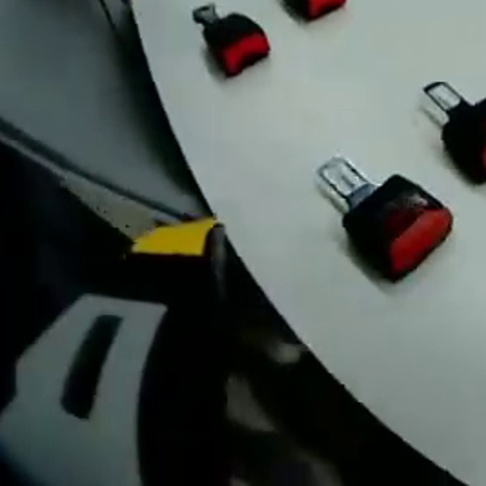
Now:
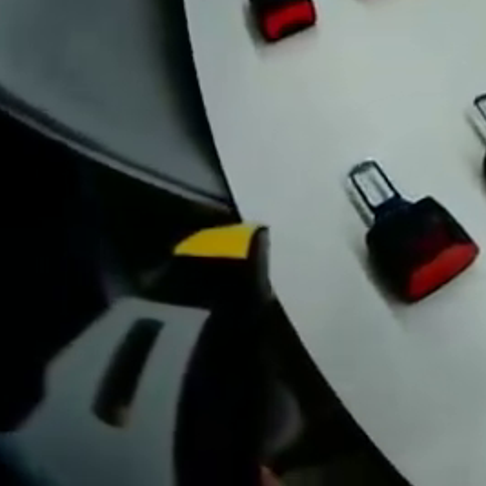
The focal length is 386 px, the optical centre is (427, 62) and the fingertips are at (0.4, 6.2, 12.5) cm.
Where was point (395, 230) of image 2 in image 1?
[368, 212]
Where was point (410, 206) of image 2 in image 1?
[379, 188]
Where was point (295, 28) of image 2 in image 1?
[252, 60]
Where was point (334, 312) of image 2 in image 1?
[322, 299]
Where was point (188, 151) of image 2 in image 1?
[166, 179]
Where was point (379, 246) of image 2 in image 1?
[356, 230]
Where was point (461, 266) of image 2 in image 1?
[439, 236]
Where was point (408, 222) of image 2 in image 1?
[380, 203]
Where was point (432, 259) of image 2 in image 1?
[408, 231]
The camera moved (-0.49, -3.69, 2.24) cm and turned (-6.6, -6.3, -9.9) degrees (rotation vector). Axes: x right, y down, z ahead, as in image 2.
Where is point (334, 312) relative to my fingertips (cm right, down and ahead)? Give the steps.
Match in image 1: (322, 299)
Lens distortion: too large to triangulate
Estimated depth ≈ 17.7 cm
Right of the camera ≈ -5.2 cm
Down from the camera ≈ 13.9 cm
Offset = (right, down, depth) − fingertips = (-5.2, 13.9, 17.7) − (0.4, 6.2, 12.5) = (-5.6, 7.7, 5.2) cm
Between the fingers? no
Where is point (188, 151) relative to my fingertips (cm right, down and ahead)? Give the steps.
Match in image 1: (166, 179)
Lens distortion: large, but it mostly cancels out here
Without the rotation = (166, 179) rotated by (6.6, 6.3, 9.9) degrees = (217, 87)
Parallax in y = 87 − 151 = -64 px
Pixels from centre = 87 − 62 = 25 px
Depth = (focal length × move down − pixels from centre × move ahead) ÷ parallax = (386 × (-3.69) − 25 × 2.24) ÷ (-64) = (-1424.34 − 56) ÷ (-64) = -1480.34 ÷ (-64) = 23.1 cm
Right of the camera ≈ -17.0 cm
Down from the camera ≈ 6.4 cm
Offset = (right, down, depth) − fingertips = (-17.0, 6.4, 23.1) − (0.4, 6.2, 12.5) = (-17.4, 0.2, 10.6) cm
Between the fingers? no
